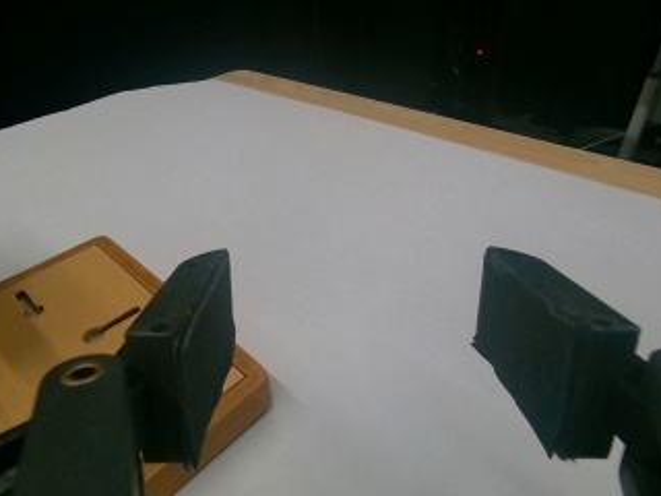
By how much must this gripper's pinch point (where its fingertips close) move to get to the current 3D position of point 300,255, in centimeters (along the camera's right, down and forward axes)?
(-2.5, -0.2, 18.5)

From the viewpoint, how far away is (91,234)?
1.075 feet

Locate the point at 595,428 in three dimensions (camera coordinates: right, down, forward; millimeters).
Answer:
(42, 29, 72)

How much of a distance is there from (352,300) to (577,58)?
1640mm

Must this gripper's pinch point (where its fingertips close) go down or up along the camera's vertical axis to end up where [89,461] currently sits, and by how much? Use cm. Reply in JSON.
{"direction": "down", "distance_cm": 1.7}

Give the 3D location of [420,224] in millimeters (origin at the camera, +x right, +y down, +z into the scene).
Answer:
(63, -17, 318)

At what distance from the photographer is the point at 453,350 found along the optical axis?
229 mm

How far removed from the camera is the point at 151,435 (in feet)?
0.230

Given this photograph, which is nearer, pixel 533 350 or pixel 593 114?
pixel 533 350

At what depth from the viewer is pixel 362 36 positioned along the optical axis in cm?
175.3

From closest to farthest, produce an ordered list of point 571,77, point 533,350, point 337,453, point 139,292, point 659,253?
point 533,350, point 337,453, point 139,292, point 659,253, point 571,77

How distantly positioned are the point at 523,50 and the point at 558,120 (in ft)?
0.937

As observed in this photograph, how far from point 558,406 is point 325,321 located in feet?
0.595

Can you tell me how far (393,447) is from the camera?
19.0 cm

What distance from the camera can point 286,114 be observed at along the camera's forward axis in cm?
50.0

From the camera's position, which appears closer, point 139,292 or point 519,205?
point 139,292

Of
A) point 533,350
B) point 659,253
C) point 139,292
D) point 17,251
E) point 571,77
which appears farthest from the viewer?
point 571,77

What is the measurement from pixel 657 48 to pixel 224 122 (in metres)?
1.474

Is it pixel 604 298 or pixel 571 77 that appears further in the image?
pixel 571 77

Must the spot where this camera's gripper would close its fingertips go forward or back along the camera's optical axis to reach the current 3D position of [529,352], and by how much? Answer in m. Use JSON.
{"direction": "back", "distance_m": 0.031}

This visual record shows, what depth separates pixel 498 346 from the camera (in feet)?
0.308

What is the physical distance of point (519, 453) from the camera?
0.609 ft

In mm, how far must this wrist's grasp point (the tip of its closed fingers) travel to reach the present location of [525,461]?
129

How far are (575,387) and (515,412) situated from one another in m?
0.147

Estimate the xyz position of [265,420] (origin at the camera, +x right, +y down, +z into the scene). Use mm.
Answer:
(-29, 78, 201)

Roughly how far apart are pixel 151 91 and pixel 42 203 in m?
0.281

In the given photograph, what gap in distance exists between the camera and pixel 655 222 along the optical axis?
0.307 m
